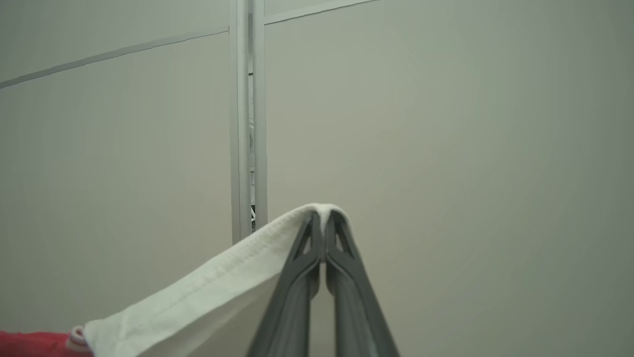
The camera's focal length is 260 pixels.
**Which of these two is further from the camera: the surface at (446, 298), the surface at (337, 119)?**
The surface at (337, 119).

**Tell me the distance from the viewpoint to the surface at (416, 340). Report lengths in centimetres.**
42.5 cm.

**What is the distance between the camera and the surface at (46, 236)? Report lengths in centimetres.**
72.0 cm.

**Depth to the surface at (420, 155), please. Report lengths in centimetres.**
45.2 cm.

